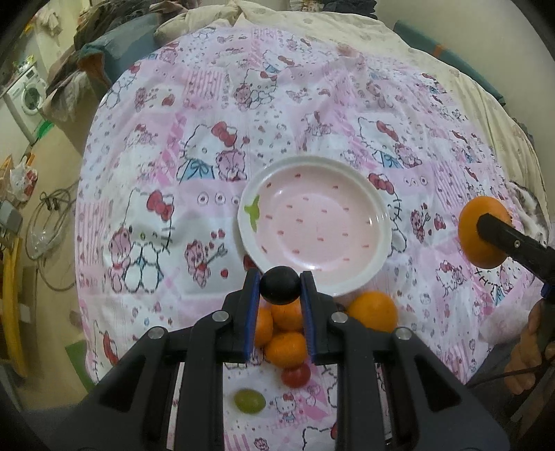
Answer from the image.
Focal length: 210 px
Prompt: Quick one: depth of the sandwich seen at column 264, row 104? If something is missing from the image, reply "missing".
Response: missing

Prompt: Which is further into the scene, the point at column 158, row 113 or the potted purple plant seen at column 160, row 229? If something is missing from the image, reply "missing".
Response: missing

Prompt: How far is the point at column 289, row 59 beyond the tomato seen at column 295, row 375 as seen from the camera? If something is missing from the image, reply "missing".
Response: 0.291 metres

